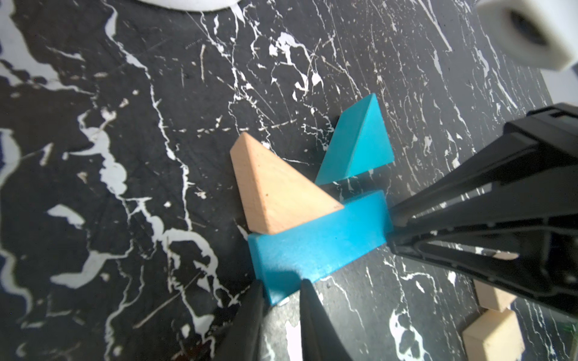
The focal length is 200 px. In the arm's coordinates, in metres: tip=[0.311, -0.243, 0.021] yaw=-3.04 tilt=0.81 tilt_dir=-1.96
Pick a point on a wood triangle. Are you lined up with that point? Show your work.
Wood triangle: pixel (275, 193)
Where the gripper would land if lowered vertically: (283, 290)
Gap right in the picture ≈ -0.012 m
Gap up in the picture ≈ 0.040 m
Picture right, in the arm's axes = (cos(yaw), sin(yaw)) = (cos(-3.04), sin(-3.04)) = (-0.995, -0.101)
Picture up, in the arm's axes = (-sin(yaw), cos(yaw)) = (0.101, -0.995)
Move = gap right × picture right + gap up × picture up = -0.012 × (-0.995, -0.101) + 0.040 × (0.101, -0.995) = (0.016, -0.039) m
New position = tip + move = (0.311, -0.243) + (0.016, -0.039) = (0.327, -0.282) m
Distance to move = √(0.016² + (-0.039)²) = 0.042 m
Lined up (within 0.02 m)? 0.042 ≥ 0.02, so no
